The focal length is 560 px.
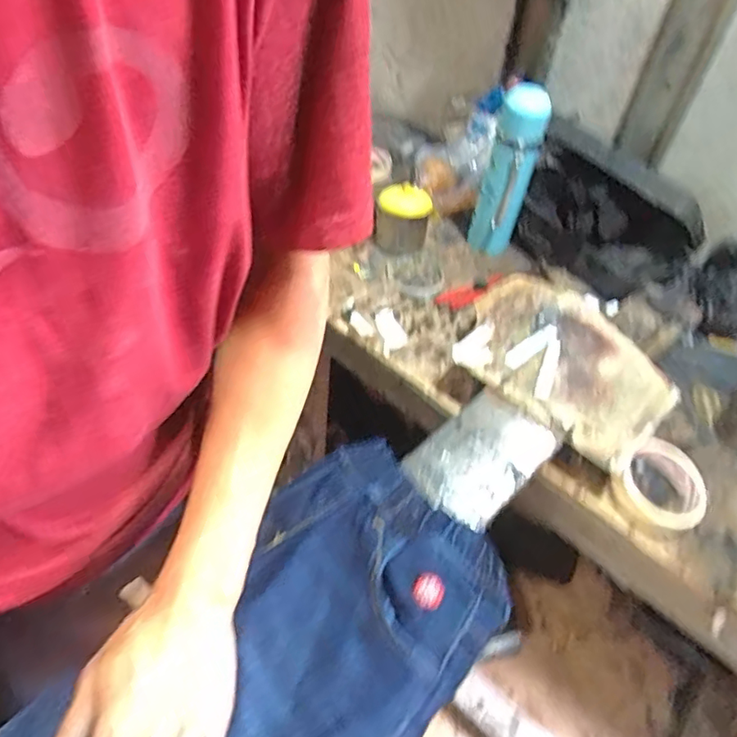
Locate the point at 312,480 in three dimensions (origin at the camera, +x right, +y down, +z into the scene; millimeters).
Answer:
(-52, 103, 515)

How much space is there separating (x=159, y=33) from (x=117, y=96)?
0.030 m

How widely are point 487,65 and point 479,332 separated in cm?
64.1

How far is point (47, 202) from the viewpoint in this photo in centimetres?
22.6

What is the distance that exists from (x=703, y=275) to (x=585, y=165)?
0.232 meters

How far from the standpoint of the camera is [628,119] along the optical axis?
3.025ft

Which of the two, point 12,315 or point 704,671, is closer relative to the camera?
point 12,315

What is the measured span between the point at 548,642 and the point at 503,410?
3.067 ft

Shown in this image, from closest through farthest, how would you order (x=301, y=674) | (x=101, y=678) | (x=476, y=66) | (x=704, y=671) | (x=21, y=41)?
(x=21, y=41) → (x=101, y=678) → (x=301, y=674) → (x=476, y=66) → (x=704, y=671)

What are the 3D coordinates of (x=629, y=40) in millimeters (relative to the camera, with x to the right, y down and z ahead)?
(406, -510, 867)

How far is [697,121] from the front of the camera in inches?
40.63

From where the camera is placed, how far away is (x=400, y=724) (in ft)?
1.265

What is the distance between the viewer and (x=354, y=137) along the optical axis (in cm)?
30.1

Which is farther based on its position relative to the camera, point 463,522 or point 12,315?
point 463,522

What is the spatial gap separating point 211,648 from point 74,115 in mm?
345

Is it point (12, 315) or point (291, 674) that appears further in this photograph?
point (291, 674)

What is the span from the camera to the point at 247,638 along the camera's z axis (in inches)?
16.78

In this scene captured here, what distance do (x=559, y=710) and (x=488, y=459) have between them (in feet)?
3.109

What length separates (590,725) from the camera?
1173 millimetres

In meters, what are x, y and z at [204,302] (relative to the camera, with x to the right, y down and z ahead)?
(-0.094, -0.038, 0.321)

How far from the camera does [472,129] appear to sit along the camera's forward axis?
93.8 cm

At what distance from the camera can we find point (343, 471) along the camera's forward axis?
0.510 metres

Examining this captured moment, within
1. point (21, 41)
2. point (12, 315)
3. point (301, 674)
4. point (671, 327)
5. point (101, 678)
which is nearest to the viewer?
point (21, 41)
